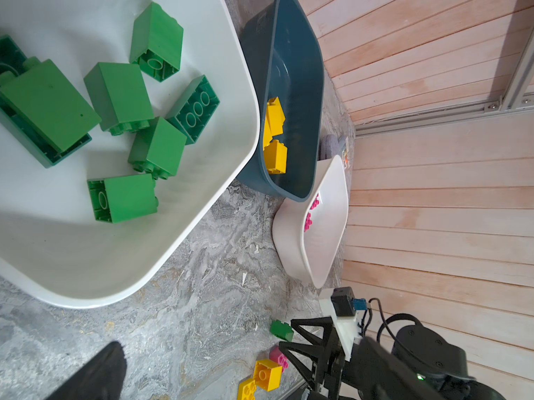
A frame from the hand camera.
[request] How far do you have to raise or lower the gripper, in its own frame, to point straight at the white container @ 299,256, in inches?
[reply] 5.5 down
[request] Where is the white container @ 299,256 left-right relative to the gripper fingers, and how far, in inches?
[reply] 4.0 right
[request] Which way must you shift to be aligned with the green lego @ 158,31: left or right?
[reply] left
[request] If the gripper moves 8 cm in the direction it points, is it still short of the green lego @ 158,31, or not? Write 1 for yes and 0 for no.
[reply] 1
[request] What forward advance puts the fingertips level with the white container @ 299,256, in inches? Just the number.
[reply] 10.0
